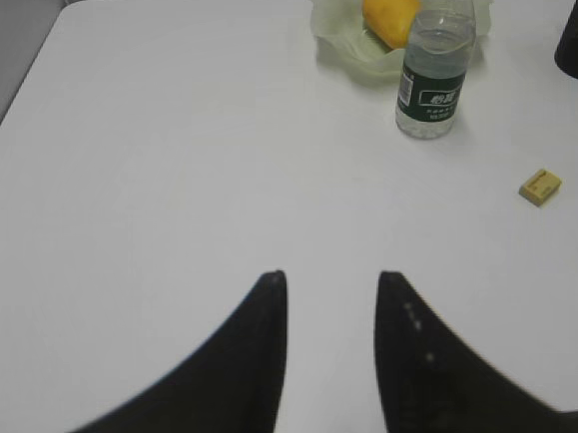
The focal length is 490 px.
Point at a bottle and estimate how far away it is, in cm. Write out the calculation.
Pixel: (442, 34)
Edges: (408, 38), (473, 51)
Apparent size = √((473 - 408)² + (51 - 38)²) = 66 px
Actual size ≈ 5.6 cm
Depth = focal length × actual size / apparent size = 490 × 5.6 / 66 = 41.6 cm
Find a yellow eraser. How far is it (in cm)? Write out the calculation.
Pixel: (544, 183)
Edges: (531, 177), (549, 196)
Apparent size = √((549 - 531)² + (196 - 177)²) = 26 px
Actual size ≈ 2.2 cm
Depth = focal length × actual size / apparent size = 490 × 2.2 / 26 = 41.5 cm
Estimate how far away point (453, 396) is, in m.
0.069
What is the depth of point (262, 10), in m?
0.653
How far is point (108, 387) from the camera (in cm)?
33.6
